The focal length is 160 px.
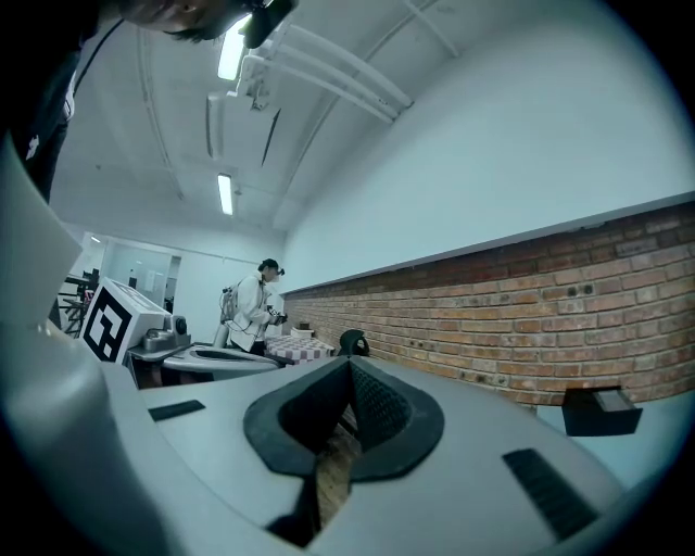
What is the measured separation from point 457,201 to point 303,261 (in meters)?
2.212

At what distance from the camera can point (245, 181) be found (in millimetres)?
2414

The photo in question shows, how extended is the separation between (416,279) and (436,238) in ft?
0.975

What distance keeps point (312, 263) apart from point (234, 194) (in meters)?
2.032

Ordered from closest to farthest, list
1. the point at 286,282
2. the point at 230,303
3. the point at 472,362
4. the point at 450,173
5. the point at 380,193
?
1. the point at 472,362
2. the point at 450,173
3. the point at 380,193
4. the point at 230,303
5. the point at 286,282

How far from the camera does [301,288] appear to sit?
7.796ft

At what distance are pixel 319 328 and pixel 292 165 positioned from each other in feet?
8.014

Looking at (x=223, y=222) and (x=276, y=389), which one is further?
(x=223, y=222)

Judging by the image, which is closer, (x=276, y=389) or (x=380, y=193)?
(x=276, y=389)

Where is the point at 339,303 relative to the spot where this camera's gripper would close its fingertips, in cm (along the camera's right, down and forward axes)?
(-10.8, 22.5, 154.8)

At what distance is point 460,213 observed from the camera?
2.101ft

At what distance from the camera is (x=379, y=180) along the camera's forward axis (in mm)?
1184

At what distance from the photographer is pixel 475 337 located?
0.620 m

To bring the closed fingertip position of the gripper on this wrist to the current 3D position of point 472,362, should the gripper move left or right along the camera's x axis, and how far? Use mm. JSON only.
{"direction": "right", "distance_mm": 567}

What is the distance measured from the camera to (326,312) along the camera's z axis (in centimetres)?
186.3

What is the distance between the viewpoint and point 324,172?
7.410 ft

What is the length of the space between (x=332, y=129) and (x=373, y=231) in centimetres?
151.2

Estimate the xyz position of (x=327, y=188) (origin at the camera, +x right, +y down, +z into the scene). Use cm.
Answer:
(-32.7, -124.1, 214.1)

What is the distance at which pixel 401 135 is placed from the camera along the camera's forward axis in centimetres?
102.5

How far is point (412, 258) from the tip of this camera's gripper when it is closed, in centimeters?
82.4

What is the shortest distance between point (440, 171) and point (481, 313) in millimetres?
760

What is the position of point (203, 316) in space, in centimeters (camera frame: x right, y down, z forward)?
(-326.4, 89.5, 287.5)

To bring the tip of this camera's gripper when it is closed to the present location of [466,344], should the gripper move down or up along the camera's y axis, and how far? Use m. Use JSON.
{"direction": "down", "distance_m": 0.269}

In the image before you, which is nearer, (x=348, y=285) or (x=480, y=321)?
(x=480, y=321)

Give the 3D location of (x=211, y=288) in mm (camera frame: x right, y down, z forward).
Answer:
(-3168, 273, 3072)

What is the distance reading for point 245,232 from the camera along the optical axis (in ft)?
12.034

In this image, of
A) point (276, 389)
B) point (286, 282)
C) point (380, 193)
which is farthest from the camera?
point (286, 282)
